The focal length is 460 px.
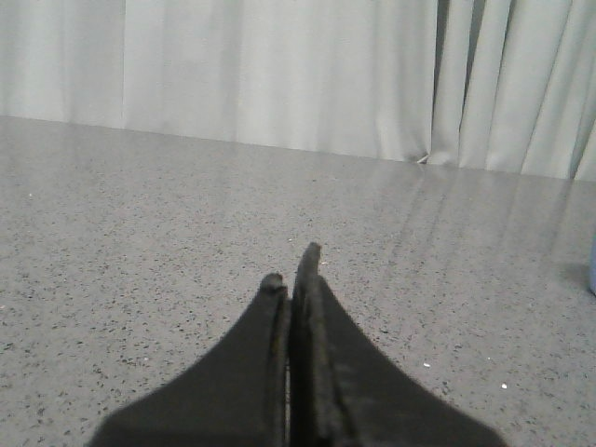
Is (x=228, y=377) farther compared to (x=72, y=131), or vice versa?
(x=72, y=131)

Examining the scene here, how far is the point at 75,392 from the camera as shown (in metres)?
0.220

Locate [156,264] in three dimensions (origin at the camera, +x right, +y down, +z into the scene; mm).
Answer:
(-108, 46, 348)

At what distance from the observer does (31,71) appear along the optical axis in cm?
72.5

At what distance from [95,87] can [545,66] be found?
0.742 meters

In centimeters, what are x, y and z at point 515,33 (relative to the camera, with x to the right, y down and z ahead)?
(35.9, -28.0, 76.3)

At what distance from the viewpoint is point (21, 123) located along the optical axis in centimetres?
71.6

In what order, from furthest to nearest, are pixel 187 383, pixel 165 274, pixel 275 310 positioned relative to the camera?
pixel 165 274, pixel 275 310, pixel 187 383

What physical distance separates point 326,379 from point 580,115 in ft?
3.015

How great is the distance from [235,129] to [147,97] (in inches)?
5.86

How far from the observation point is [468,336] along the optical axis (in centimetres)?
30.8

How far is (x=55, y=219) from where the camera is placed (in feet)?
1.316

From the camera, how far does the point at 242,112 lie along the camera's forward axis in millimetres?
768

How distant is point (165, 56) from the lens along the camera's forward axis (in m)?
0.727

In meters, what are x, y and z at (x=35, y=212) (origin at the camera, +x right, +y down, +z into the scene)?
(-0.234, 0.009, 0.409)

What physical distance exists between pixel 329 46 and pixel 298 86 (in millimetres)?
79

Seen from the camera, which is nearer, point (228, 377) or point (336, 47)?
point (228, 377)

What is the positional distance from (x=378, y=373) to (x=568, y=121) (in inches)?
35.56

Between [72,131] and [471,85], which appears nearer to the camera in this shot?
[72,131]

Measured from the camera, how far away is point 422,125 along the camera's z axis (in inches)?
30.94

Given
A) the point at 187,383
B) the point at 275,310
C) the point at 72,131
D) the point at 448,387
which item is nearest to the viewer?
the point at 187,383

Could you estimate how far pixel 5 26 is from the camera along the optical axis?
700 millimetres
